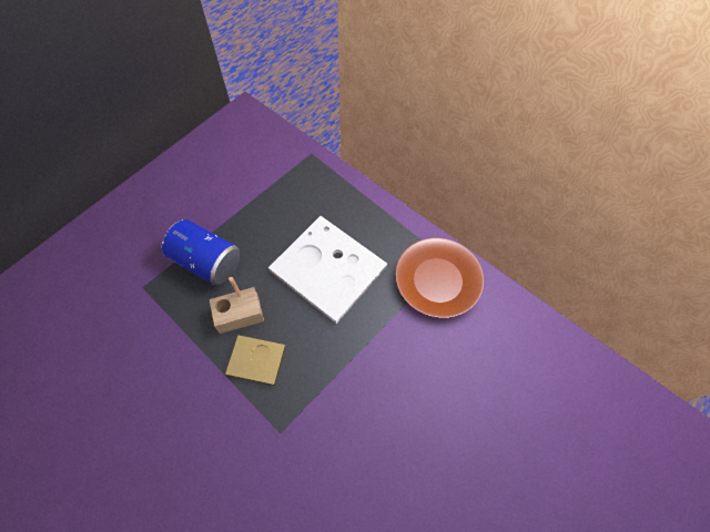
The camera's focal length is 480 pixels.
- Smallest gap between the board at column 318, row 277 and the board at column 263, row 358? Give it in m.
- 0.082 m
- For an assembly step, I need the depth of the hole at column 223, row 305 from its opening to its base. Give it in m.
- 0.027 m
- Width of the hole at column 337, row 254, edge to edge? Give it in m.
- 0.019 m
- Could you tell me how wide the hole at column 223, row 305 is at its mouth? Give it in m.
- 0.024 m
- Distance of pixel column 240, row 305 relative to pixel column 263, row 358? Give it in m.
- 0.093 m
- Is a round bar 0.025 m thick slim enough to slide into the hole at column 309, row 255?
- Yep
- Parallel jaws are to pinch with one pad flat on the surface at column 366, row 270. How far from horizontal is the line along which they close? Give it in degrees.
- 90°
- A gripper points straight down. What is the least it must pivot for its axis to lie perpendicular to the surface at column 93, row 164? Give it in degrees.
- 90°
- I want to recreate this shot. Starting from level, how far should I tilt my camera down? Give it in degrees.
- 64°
